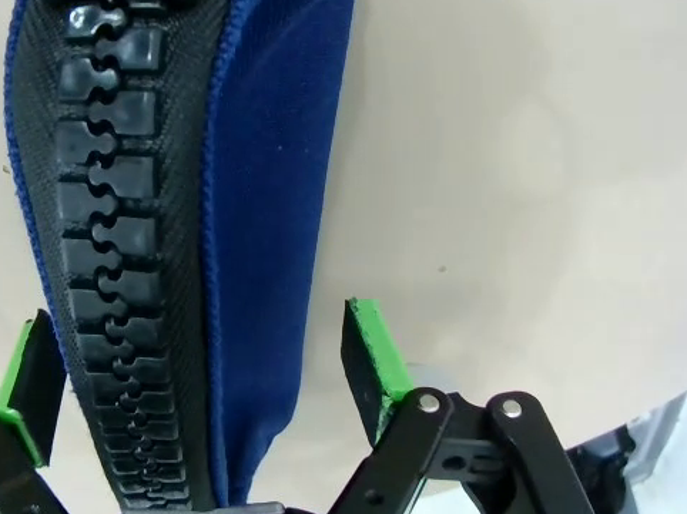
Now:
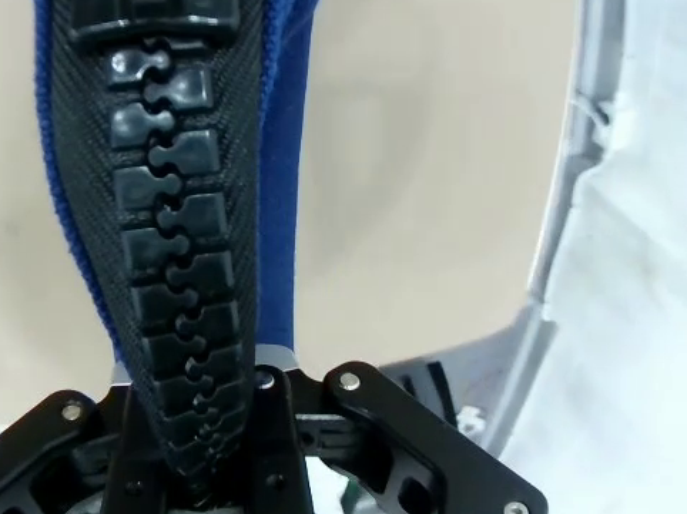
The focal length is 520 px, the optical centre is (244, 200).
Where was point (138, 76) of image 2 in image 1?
moved
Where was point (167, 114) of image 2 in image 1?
moved
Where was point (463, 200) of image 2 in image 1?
[634, 282]
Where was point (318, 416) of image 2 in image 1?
on the gripper
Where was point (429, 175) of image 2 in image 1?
[593, 261]
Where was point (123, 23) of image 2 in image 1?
on the gripper
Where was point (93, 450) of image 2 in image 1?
on the gripper
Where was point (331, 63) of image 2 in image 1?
[458, 142]
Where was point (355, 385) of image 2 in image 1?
on the gripper
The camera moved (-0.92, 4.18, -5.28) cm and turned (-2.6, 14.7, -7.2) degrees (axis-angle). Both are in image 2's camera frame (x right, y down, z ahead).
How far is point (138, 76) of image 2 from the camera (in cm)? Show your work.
Match in image 1: it moved, so can't triangulate
Estimated depth: about 6.0 cm
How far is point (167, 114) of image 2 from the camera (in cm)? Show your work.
Match in image 1: it moved, so can't triangulate
Estimated depth: about 6.2 cm
